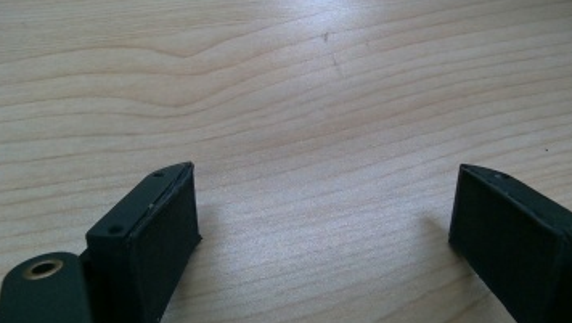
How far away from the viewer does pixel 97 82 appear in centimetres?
13.4

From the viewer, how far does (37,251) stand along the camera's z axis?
0.337ft

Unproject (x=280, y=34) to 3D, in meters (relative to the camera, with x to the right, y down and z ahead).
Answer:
(-0.002, -0.053, 0.145)

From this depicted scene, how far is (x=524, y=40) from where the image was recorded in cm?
14.2

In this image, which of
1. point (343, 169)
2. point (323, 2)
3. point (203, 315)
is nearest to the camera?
point (203, 315)

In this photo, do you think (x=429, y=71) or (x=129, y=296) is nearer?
(x=129, y=296)

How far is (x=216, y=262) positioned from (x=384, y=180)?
5.8cm

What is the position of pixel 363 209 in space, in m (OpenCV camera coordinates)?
(0.024, 0.015, 0.107)

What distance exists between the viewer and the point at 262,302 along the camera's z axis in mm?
95

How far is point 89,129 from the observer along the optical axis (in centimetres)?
12.4

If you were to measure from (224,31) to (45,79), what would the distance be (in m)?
0.071

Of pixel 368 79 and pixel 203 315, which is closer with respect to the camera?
pixel 203 315

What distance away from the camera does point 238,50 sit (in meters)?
0.141

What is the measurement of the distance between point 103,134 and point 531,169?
14.5cm

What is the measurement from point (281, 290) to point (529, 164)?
9.1 cm

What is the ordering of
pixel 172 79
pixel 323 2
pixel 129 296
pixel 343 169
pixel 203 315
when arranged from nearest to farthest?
pixel 129 296 → pixel 203 315 → pixel 343 169 → pixel 172 79 → pixel 323 2

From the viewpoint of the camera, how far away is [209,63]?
0.138 meters

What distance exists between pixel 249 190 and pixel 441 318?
0.214 feet

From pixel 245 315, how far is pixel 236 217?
1.11 inches

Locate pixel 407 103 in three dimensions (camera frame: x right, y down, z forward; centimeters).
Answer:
(4.4, -2.1, 12.7)

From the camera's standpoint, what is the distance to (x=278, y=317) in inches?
3.65

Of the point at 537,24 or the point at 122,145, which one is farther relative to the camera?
the point at 537,24

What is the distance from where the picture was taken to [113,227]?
0.205 ft
